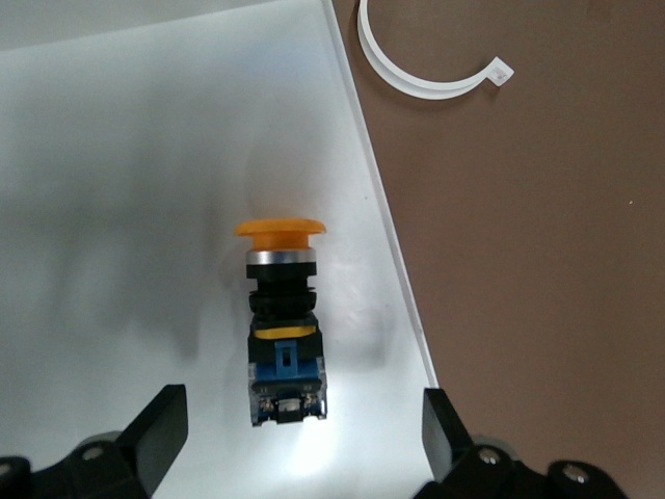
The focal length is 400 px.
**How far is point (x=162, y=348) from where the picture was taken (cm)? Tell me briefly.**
Somewhere near 18.8 cm.

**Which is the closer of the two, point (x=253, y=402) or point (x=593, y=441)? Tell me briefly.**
Looks like point (x=253, y=402).

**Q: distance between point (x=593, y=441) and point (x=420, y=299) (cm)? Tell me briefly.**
About 24.5 cm, straight-line.

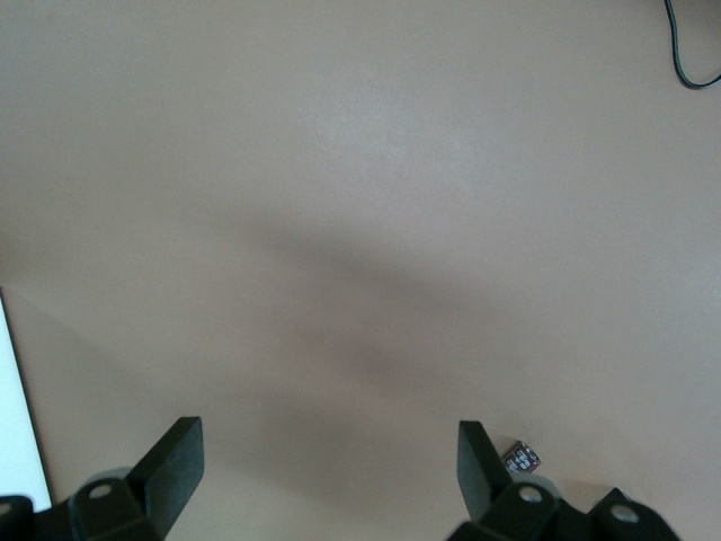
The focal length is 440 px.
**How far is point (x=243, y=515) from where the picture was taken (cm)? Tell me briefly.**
Somewhere near 55.3 cm.

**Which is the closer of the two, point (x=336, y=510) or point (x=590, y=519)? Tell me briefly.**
Looks like point (x=590, y=519).

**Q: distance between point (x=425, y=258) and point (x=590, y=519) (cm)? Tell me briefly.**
About 38.5 cm, straight-line.

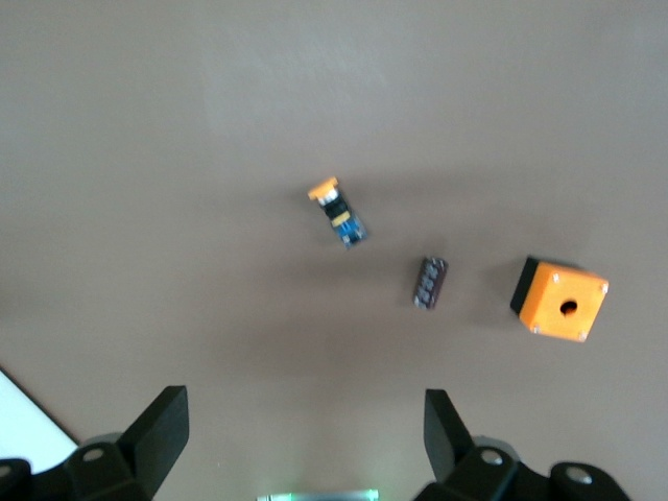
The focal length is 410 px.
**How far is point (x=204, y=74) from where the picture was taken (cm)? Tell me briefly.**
Somewhere near 45.7 cm.

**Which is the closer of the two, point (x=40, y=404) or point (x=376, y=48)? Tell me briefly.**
Looks like point (x=376, y=48).

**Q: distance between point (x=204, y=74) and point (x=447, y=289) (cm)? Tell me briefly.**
About 39.7 cm, straight-line.

